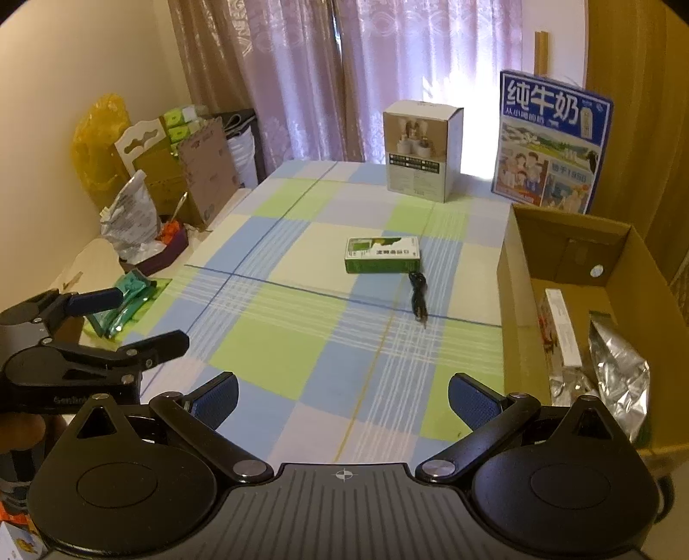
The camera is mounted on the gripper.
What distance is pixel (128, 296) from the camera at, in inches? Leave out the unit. 28.8
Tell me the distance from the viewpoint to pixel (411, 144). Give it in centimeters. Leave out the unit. 55.4
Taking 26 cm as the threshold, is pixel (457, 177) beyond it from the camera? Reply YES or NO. YES.
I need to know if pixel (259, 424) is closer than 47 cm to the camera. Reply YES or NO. YES.
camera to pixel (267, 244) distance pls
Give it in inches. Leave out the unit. 22.8
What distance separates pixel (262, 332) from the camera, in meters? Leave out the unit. 0.442
